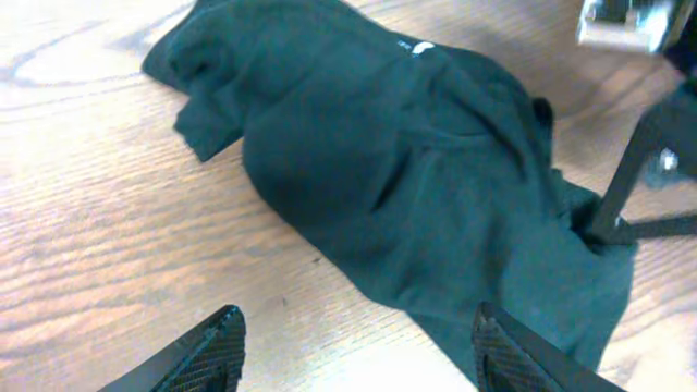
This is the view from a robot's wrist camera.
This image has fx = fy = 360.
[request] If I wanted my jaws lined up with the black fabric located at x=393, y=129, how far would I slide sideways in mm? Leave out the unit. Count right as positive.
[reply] 33
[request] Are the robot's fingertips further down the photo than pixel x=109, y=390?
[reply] no
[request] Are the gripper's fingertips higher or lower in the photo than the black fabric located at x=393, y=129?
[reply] lower
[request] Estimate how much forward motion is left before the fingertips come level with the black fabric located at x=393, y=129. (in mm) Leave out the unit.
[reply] 198
